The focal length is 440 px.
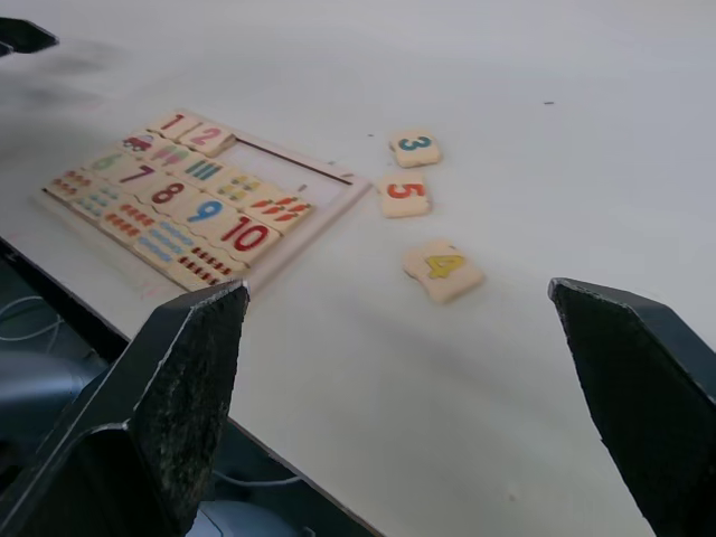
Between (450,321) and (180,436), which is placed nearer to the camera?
(180,436)

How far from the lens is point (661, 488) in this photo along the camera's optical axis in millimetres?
67

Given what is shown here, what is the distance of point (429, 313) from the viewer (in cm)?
19.6

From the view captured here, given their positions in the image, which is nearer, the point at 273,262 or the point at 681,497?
the point at 681,497

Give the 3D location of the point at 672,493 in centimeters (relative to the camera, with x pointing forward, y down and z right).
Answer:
(6.4, 3.3, 4.7)

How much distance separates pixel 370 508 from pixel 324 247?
0.415 feet

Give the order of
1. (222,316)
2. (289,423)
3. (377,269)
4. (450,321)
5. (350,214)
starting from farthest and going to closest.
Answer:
(350,214) > (377,269) > (450,321) > (289,423) > (222,316)

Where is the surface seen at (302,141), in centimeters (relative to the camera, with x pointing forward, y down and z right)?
(30.4, -8.8, -3.8)

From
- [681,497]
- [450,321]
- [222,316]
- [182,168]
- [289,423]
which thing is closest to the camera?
[681,497]

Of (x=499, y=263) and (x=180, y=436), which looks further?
(x=499, y=263)

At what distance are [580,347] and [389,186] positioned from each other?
181 millimetres

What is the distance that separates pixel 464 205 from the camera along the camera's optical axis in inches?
9.60

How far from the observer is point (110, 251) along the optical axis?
244 mm

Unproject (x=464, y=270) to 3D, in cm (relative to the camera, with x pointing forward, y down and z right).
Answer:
(21.0, 0.1, 5.1)

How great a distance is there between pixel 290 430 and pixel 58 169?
0.273 meters

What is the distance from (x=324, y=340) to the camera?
0.191 metres

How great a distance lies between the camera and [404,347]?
7.30 inches

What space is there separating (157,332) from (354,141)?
0.251m

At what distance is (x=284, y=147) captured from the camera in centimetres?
30.0

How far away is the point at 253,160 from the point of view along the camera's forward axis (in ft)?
0.953

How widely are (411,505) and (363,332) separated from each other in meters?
0.071

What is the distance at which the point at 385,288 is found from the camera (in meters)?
0.208

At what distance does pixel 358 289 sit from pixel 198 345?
5.46 inches
